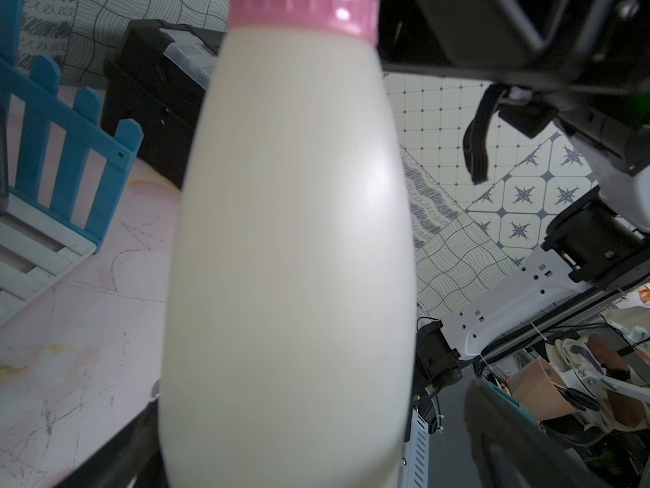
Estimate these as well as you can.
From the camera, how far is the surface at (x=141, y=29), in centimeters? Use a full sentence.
Looking through the camera, the surface at (x=141, y=29) is about 37.6 centimeters away.

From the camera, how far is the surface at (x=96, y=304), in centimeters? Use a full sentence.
Looking through the camera, the surface at (x=96, y=304) is about 31.1 centimeters away.

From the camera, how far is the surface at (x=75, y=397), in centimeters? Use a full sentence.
Looking through the camera, the surface at (x=75, y=397) is about 25.8 centimeters away.

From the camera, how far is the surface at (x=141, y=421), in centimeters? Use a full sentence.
Looking through the camera, the surface at (x=141, y=421) is about 7.7 centimeters away.

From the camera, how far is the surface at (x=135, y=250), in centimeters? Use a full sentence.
Looking through the camera, the surface at (x=135, y=250) is about 37.5 centimeters away.

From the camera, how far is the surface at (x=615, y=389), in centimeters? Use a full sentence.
Looking through the camera, the surface at (x=615, y=389) is about 105.2 centimeters away.

